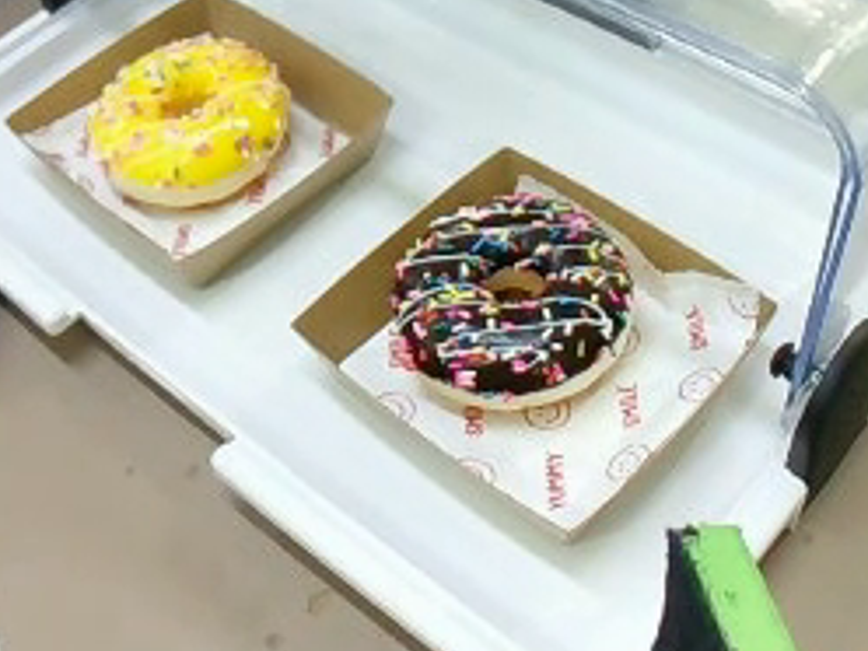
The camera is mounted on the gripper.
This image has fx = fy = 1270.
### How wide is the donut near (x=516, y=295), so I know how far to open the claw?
9.3 centimeters

